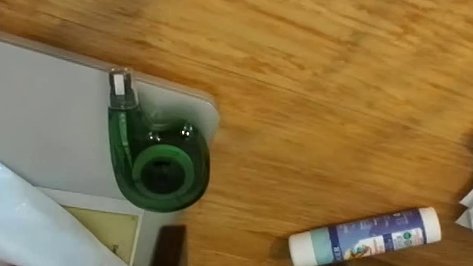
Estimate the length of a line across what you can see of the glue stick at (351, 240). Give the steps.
True size: about 9.5 cm
Edges: (289, 253), (439, 223)
Size in the image = sqrt((439 - 289)^2 + (253 - 223)^2) = 153 px
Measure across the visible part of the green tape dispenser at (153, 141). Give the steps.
True size: about 4.8 cm
Edges: (109, 141), (206, 141)
Size in the image = 206 - 109 = 97 px
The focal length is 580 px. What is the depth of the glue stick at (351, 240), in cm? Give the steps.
Depth = focal length * true size / size in the image = 580 * 9.5 / 153 = 36.0 cm
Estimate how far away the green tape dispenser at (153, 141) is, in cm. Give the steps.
Depth = focal length * true size / size in the image = 580 * 4.8 / 97 = 28.7 cm
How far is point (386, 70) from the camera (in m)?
0.305
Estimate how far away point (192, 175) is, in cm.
29.6
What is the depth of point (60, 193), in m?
0.332
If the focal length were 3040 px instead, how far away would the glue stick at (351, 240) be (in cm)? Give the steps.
Depth = focal length * true size / size in the image = 3040 * 9.5 / 153 = 188.8 cm
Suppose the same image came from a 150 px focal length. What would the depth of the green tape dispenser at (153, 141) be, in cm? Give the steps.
Depth = focal length * true size / size in the image = 150 * 4.8 / 97 = 7.4 cm
